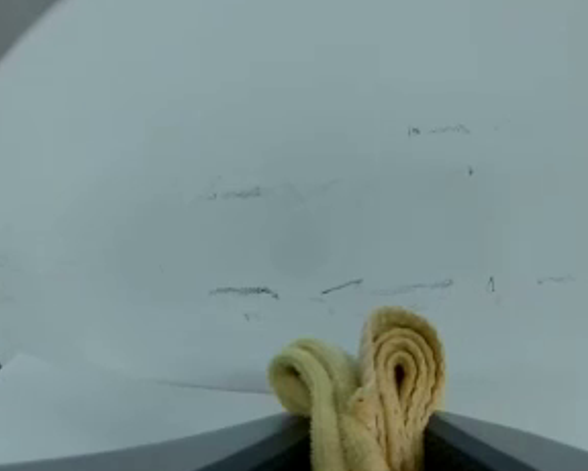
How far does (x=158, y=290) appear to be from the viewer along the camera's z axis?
0.361 m

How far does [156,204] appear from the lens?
0.316 meters

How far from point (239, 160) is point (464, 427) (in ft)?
0.807

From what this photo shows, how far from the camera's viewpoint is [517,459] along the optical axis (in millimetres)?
51

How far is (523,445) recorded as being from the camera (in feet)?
0.187

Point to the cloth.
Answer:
(376, 384)

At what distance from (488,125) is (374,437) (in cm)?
20.8

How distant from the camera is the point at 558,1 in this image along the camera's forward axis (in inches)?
5.25

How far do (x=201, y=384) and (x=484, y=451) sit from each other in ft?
1.352

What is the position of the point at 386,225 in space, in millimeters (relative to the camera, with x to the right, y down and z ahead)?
(72, -9, 236)

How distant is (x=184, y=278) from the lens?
337mm

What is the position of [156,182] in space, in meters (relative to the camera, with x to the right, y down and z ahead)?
(-0.136, -0.052, 0.306)

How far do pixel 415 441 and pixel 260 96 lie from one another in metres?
0.245

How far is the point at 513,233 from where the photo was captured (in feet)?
0.650

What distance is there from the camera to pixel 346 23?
0.649 ft

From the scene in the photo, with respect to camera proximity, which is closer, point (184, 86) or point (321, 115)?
point (321, 115)

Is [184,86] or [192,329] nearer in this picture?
[184,86]

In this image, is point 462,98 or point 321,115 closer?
point 462,98
